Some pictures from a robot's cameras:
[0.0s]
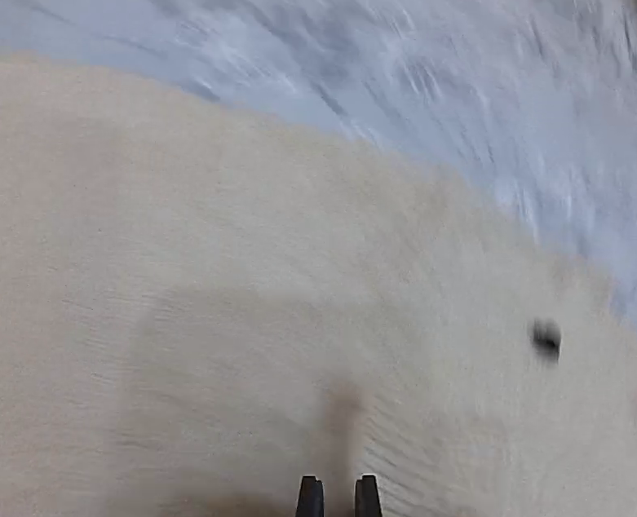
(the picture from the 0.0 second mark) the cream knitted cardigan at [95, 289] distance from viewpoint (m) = 0.129
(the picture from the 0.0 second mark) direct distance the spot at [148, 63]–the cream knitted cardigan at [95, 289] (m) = 0.115
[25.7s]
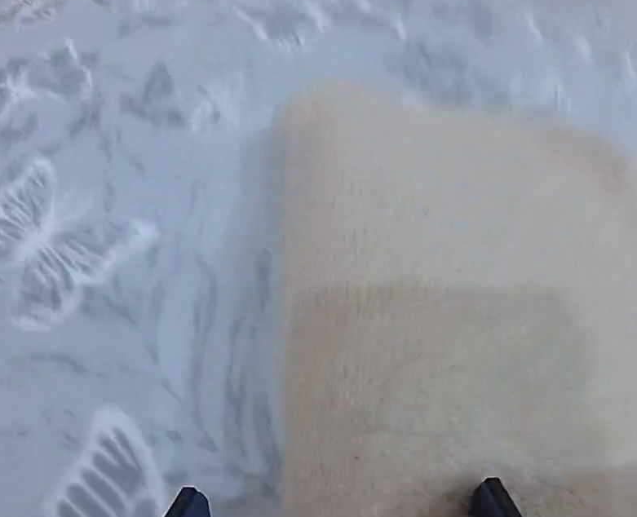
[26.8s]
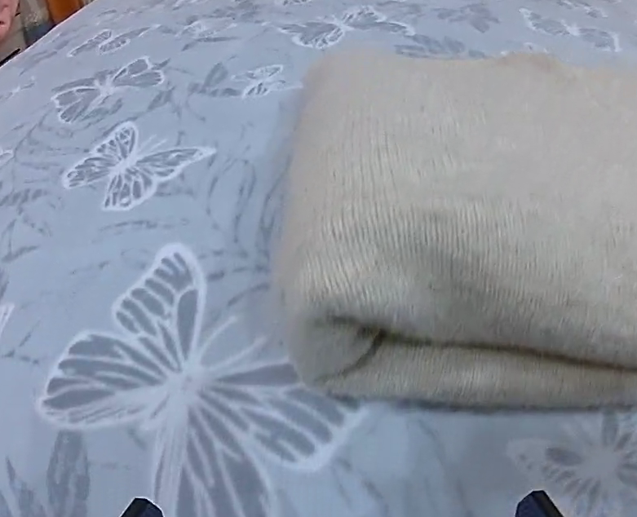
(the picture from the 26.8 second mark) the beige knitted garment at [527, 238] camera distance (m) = 0.149
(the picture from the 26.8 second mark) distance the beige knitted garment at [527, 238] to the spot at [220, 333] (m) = 0.136
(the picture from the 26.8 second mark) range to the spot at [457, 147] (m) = 0.188
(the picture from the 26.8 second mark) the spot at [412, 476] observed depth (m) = 0.164
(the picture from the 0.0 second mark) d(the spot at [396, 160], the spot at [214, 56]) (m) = 0.099
